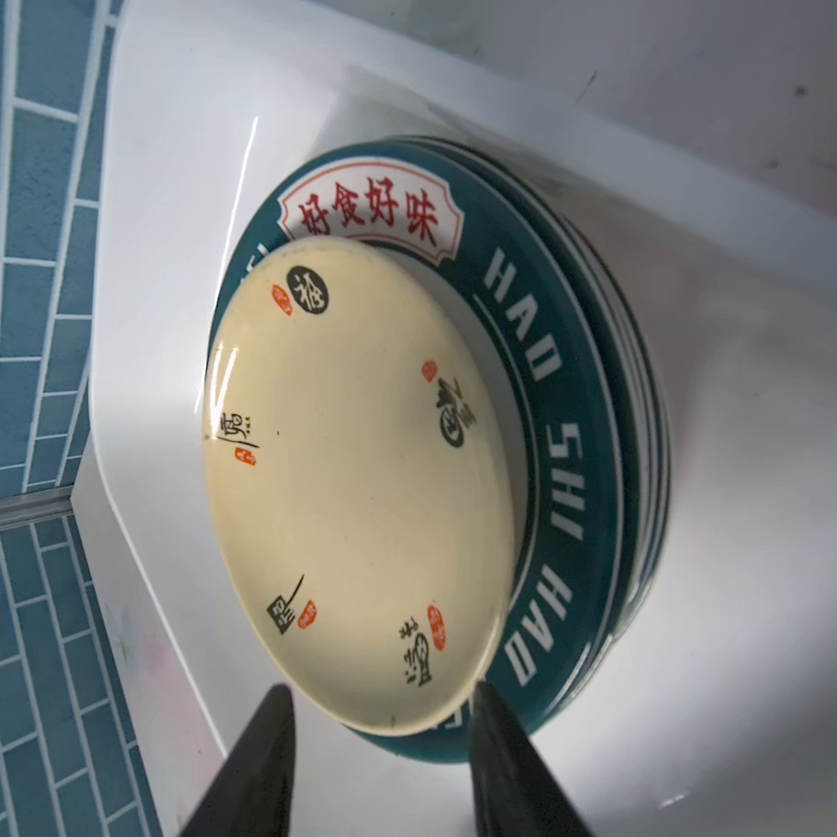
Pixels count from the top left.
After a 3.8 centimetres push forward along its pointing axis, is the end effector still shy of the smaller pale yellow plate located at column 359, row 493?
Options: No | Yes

Yes

